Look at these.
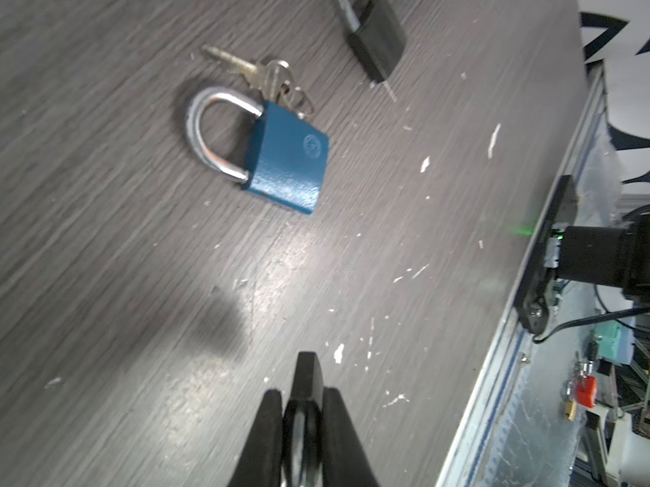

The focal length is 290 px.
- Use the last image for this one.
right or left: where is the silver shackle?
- Left.
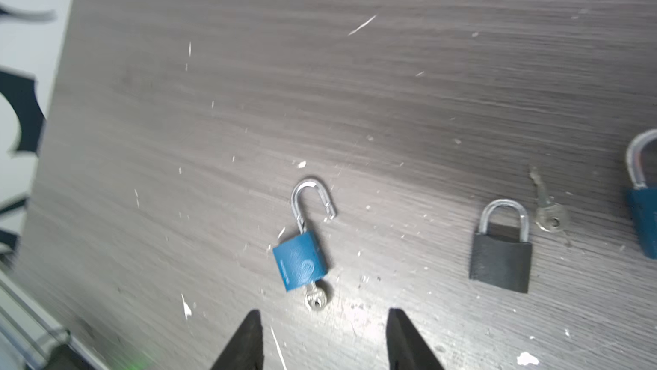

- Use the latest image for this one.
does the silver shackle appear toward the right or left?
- Right.
